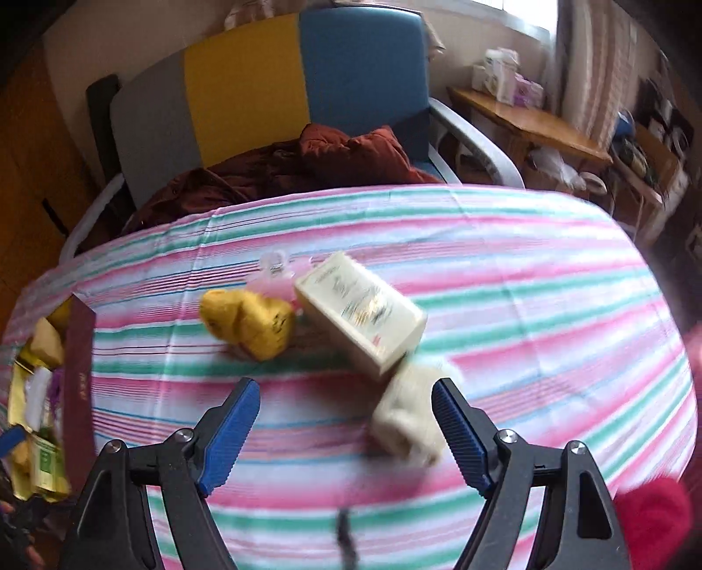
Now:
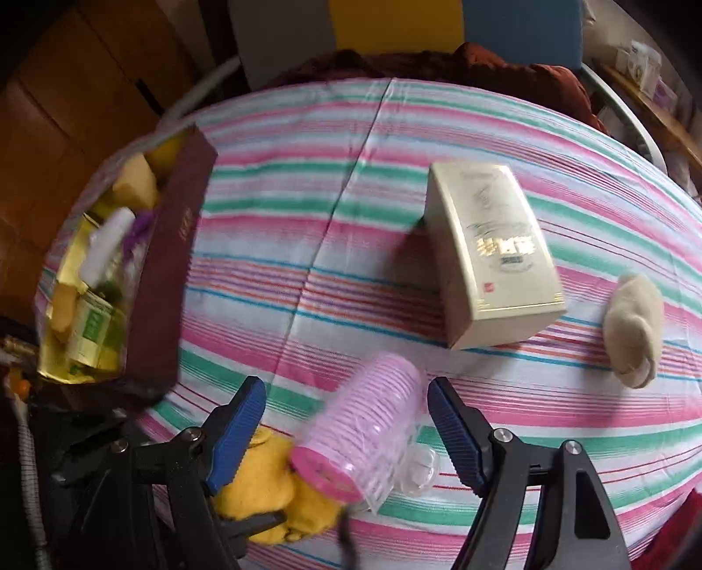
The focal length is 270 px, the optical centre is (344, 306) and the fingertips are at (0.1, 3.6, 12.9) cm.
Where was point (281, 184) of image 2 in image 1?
[137, 347]
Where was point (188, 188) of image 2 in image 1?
[79, 354]
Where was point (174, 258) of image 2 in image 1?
[82, 414]
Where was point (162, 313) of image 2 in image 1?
[84, 452]
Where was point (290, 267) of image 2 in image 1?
[151, 419]
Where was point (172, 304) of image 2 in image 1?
[89, 445]
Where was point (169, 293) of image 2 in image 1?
[85, 438]
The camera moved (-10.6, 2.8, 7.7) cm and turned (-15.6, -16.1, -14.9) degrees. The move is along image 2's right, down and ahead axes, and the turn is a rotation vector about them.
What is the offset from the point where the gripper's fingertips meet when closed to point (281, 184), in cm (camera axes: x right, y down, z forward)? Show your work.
Same point in image 1: (137, 347)
Lens distortion: too large to triangulate
Depth ≈ 21.3 cm
Right of the camera ≈ -5.5 cm
Down from the camera ≈ -10.6 cm
From the fingertips = (right, down, depth) - fingertips = (-5.5, -10.6, 21.3) - (0.1, 3.6, 12.9) = (-5.6, -14.2, 8.4) cm
Is that point where the fingertips would close? no
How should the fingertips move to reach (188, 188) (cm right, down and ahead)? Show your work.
Same point in image 1: (79, 354)
Lens distortion: too large to triangulate
Depth ≈ 20.5 cm
Right of the camera ≈ -14.7 cm
Down from the camera ≈ -11.1 cm
From the fingertips = (right, down, depth) - fingertips = (-14.7, -11.1, 20.5) - (0.1, 3.6, 12.9) = (-14.8, -14.7, 7.6) cm
Is that point where the fingertips would close? no
